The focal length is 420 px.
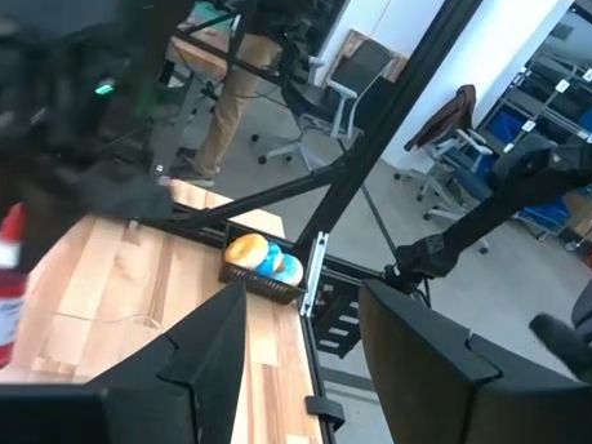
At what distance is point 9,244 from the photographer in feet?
0.862

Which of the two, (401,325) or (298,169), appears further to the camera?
(298,169)

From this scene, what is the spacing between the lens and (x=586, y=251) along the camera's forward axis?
5.436 metres

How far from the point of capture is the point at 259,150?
335.4 cm

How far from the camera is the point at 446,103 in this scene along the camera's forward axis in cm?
453.7

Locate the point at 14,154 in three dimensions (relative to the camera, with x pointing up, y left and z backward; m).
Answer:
(0.038, 0.159, -0.225)

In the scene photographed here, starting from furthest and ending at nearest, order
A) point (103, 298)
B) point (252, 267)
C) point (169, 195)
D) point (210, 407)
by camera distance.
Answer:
point (252, 267) > point (103, 298) > point (169, 195) > point (210, 407)

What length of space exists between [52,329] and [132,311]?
0.105 metres

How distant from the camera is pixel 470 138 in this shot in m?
4.279

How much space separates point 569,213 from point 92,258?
585.6cm

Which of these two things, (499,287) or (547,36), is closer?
(499,287)

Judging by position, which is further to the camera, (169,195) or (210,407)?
(169,195)

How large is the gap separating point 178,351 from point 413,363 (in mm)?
42

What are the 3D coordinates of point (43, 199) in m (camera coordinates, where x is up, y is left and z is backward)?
(0.014, 0.157, -0.248)

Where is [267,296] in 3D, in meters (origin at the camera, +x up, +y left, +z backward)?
(-0.127, 0.050, -0.714)

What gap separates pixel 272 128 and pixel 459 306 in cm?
212.2

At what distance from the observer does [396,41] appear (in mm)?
3936

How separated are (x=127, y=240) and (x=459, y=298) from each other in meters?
2.895

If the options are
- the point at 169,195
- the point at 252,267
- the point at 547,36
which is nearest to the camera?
the point at 169,195

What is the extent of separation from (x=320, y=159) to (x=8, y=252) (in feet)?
10.832

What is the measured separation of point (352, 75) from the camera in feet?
11.037

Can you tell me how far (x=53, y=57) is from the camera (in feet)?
0.690

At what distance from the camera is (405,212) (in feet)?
13.098
